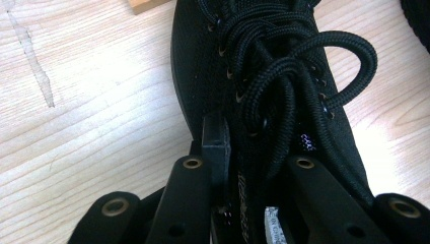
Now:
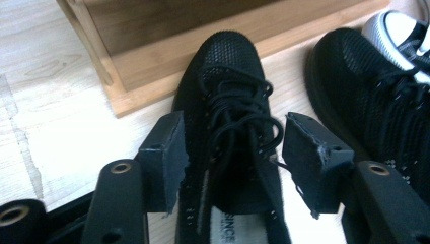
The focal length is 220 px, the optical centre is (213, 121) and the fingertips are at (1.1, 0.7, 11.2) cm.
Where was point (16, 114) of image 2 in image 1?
[14, 6]
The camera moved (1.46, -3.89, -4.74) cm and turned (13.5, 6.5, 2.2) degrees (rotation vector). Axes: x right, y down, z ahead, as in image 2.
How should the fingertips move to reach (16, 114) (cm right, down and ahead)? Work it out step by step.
In image 1: (14, 6)
Lens distortion: small
Without the rotation = (14, 6) rotated by (-13.5, -6.5, -2.2) degrees = (-19, 65)
Disparity in y = 65 - 114 = -49 px
Pixels from centre = 65 - 121 = -56 px
Depth = (focal length × move down - pixels from centre × move ahead) / disparity = (220 × (-3.89) - (-56) × (-4.74)) / (-49) = (-855.8 - 265.44) / (-49) = -1121.24 / (-49) = 22.9 cm
Right of the camera ≈ -20.7 cm
Down from the camera ≈ -0.8 cm
From the fingertips = (right, down, depth) - fingertips = (-20.7, -0.8, 22.9) - (1.1, 0.7, 11.2) = (-21.8, -1.5, 11.7) cm
Between the fingers? no
